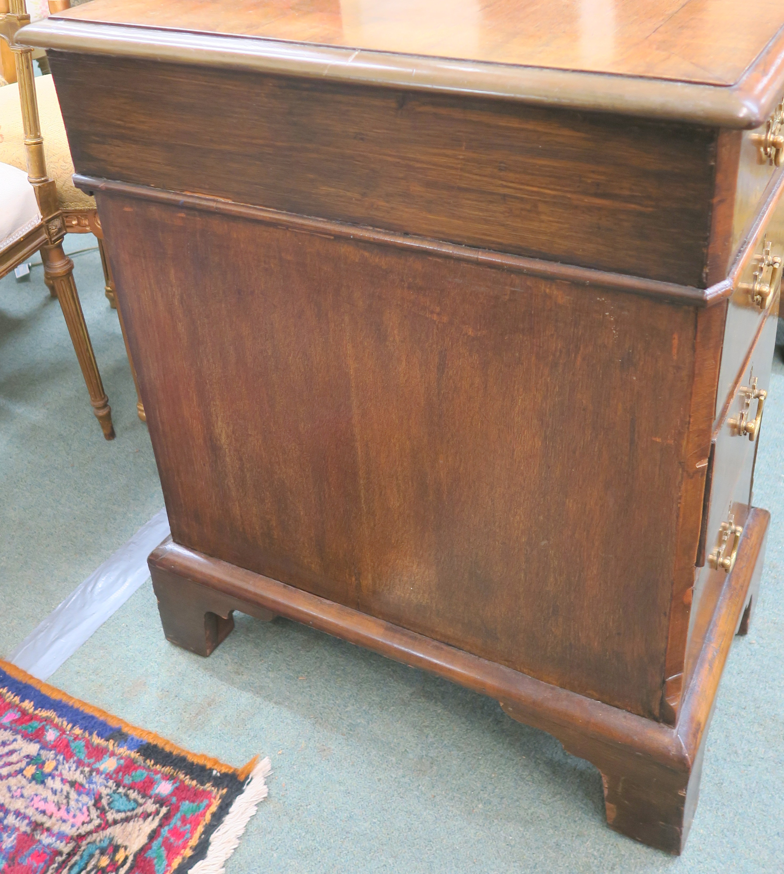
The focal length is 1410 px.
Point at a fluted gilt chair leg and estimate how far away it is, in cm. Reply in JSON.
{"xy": [78, 330], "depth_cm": 192.4}
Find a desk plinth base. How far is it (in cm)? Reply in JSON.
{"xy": [564, 714], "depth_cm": 133.9}
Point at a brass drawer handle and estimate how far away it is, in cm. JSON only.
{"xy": [744, 414], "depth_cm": 129.7}
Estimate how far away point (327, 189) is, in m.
1.18
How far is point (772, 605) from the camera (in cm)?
163.6
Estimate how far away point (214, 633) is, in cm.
160.3
